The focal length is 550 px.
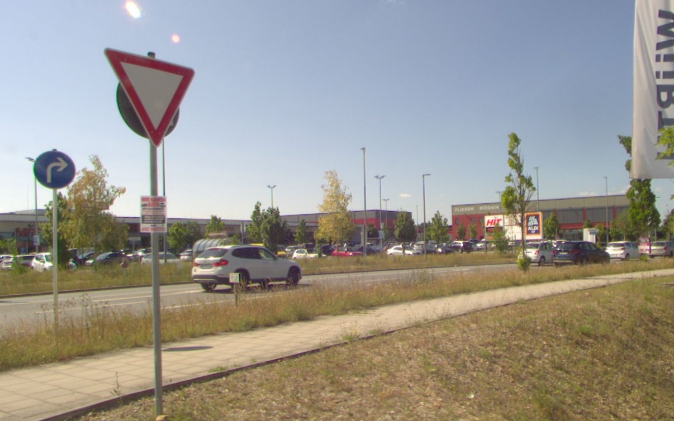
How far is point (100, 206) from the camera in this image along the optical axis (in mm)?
29994

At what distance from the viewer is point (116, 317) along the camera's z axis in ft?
28.1

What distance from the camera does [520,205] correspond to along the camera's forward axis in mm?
21731

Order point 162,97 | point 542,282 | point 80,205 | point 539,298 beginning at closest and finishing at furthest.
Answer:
1. point 162,97
2. point 539,298
3. point 542,282
4. point 80,205

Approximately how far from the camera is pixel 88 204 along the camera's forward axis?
1187 inches

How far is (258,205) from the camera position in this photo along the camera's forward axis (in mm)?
62286

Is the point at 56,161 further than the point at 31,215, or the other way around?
the point at 31,215

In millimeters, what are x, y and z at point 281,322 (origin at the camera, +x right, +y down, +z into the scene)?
(-1034, 2036, 10325)

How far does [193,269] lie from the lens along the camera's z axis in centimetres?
1833

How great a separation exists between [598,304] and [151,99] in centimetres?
1086

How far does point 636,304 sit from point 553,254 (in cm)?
1952

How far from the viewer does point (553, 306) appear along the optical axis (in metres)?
11.4

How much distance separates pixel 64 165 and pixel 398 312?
261 inches

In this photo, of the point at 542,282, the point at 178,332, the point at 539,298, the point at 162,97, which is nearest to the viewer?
the point at 162,97

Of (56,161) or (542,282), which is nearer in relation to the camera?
(56,161)

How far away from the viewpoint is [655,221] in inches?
1143

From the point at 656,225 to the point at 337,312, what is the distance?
80.9ft

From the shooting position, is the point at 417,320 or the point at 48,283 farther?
the point at 48,283

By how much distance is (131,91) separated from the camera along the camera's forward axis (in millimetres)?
4592

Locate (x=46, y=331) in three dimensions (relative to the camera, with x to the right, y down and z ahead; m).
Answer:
(-4.40, 1.78, 8.39)

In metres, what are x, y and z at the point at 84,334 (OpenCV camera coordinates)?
(-3.88, 1.84, 8.47)

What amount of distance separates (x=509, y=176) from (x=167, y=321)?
15.9 m

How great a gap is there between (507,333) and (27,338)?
22.8ft
